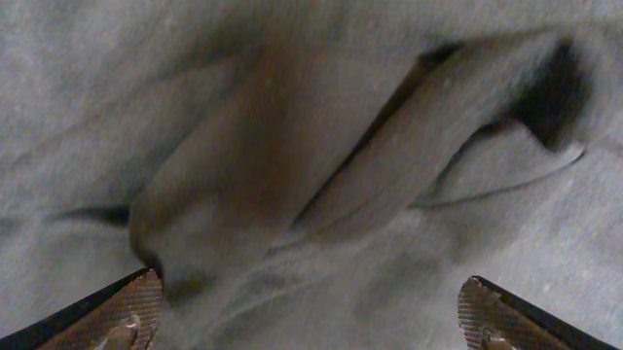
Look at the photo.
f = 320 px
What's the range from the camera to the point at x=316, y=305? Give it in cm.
about 13.2 cm
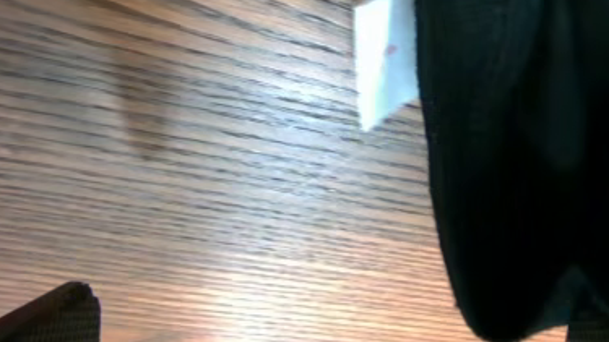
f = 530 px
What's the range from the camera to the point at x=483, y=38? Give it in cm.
about 8.6 cm
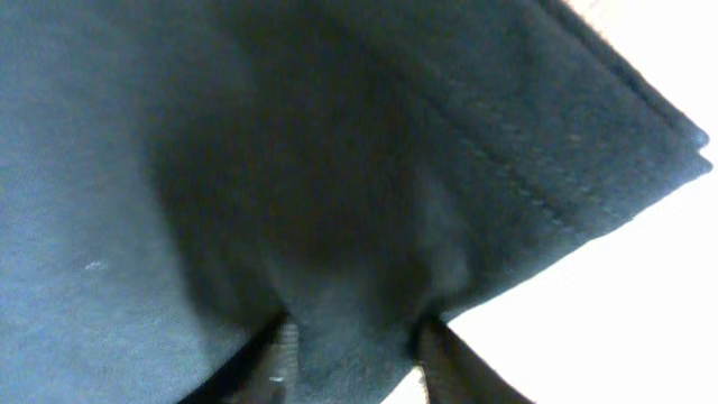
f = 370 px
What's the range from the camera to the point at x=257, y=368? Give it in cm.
about 6.4 cm
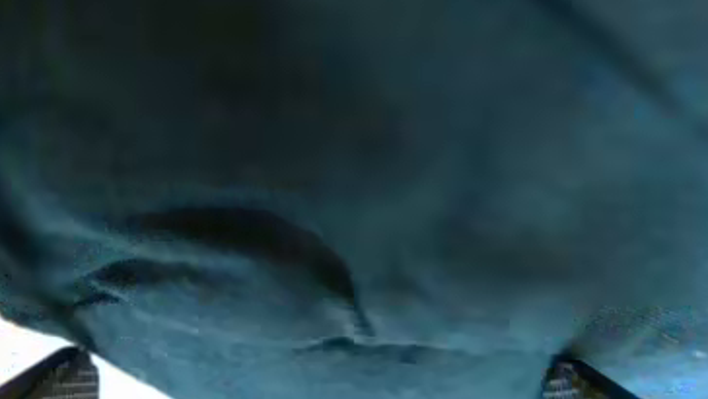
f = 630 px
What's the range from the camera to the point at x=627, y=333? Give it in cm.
about 10.6 cm
